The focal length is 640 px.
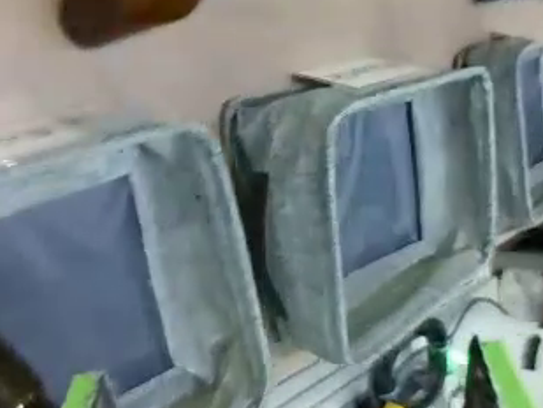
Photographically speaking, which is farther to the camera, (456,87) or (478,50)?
(478,50)

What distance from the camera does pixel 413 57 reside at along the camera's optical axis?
2.296 feet

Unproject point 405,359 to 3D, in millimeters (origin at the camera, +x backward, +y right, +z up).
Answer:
(-918, 199, -231)

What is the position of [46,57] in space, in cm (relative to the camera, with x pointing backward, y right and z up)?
(-41.6, -15.5, 10.2)

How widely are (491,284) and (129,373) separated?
0.801 meters

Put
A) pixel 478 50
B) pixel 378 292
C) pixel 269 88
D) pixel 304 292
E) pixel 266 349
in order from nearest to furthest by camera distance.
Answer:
pixel 266 349
pixel 304 292
pixel 269 88
pixel 378 292
pixel 478 50

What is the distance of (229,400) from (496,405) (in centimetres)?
36.2

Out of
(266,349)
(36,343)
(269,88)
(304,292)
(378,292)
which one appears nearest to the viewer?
(36,343)

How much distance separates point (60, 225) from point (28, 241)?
2.5 centimetres

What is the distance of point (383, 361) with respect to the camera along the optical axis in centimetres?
88.5

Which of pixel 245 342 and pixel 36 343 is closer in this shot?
pixel 36 343

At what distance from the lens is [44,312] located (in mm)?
416

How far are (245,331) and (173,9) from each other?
0.232 m

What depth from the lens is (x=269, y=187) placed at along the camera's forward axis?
47.9 centimetres

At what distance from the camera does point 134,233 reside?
1.507 ft

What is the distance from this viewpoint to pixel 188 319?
48.1 centimetres

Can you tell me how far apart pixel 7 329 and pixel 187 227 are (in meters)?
0.153

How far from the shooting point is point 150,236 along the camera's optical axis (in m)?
0.464

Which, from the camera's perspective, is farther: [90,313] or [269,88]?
[269,88]

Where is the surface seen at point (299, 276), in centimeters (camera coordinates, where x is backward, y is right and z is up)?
(-48.9, 2.2, -5.6)

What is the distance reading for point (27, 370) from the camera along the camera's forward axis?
0.375m

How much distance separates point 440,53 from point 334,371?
0.435 meters

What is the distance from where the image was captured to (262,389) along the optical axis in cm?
45.5
